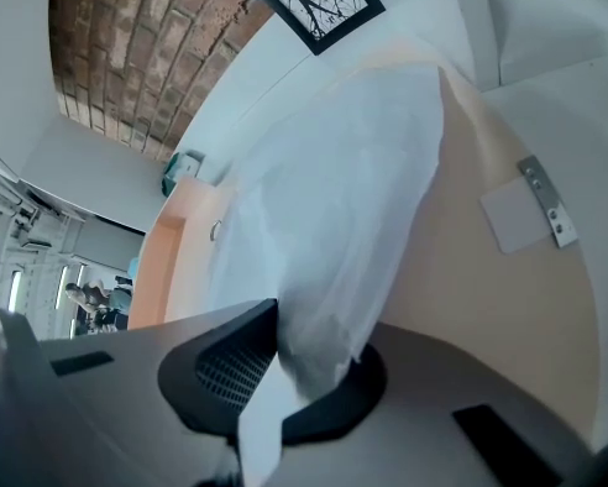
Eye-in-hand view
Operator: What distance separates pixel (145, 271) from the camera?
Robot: About 29.0 centimetres
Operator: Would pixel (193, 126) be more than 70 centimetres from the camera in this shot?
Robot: No
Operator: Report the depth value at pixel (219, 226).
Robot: About 21.5 centimetres
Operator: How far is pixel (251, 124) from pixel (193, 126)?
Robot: About 19.6 centimetres
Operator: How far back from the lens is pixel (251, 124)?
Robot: About 27.1 centimetres
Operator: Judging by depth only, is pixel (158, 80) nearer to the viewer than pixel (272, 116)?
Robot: No
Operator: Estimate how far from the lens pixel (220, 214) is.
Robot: About 22.6 centimetres
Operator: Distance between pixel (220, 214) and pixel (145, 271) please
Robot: About 22.6 centimetres
